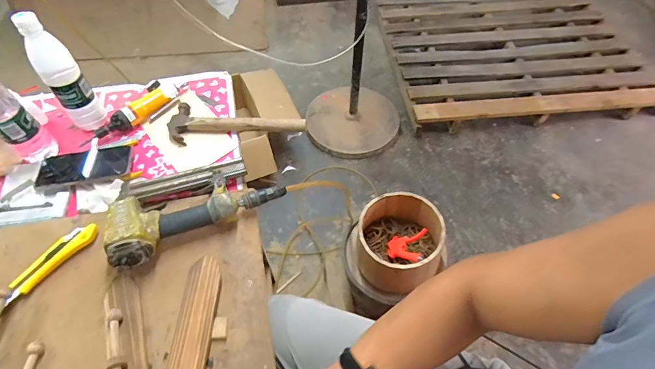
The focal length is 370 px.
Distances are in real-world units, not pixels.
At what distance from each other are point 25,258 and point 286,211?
82.1cm

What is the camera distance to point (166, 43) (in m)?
1.773

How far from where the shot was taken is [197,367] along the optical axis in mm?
490

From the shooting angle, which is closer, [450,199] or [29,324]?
[29,324]

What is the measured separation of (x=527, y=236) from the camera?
1.264 metres

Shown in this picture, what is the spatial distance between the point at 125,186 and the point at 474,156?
122.9cm

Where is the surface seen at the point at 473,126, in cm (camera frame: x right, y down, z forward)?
(57.9, -23.1, 148.5)

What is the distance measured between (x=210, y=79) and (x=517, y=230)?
108.8 cm

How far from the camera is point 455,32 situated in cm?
175.0

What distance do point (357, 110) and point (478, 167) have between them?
51.2 cm

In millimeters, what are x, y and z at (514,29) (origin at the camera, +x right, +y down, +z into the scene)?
(846, -702, 1693)

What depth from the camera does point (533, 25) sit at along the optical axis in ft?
5.351

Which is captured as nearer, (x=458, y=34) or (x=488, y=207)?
(x=488, y=207)

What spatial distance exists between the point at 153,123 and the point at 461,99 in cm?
120.1

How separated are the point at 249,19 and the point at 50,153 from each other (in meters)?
1.197

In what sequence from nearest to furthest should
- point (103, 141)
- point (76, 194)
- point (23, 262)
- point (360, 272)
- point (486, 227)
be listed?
point (23, 262) < point (76, 194) < point (103, 141) < point (360, 272) < point (486, 227)

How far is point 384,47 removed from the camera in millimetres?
1731

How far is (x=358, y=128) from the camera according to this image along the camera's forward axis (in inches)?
58.18

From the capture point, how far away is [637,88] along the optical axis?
147.1cm

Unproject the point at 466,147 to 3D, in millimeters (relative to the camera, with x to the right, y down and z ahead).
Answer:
(538, -142, 1451)

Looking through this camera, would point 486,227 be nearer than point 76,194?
No

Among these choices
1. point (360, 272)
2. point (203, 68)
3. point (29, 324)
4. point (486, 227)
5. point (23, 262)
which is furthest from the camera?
point (203, 68)

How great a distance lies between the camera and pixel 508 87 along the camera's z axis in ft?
5.071
